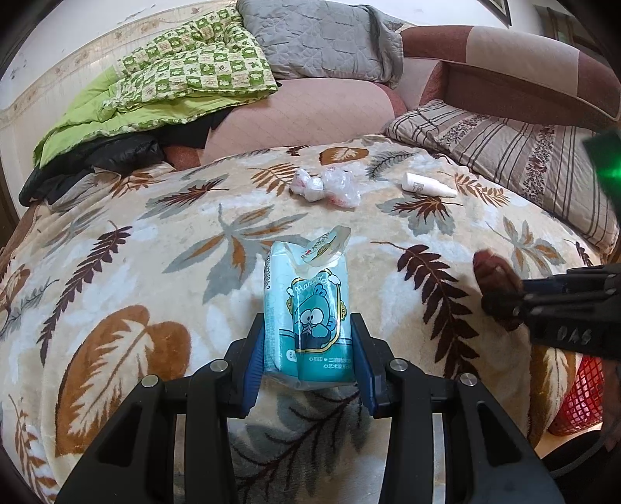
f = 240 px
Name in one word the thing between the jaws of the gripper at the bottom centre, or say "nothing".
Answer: Packet
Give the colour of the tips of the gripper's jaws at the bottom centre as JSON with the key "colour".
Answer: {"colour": "blue"}
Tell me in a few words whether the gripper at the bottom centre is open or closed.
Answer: Partly open
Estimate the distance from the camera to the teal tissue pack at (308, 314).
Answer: 10.8 cm from the camera.
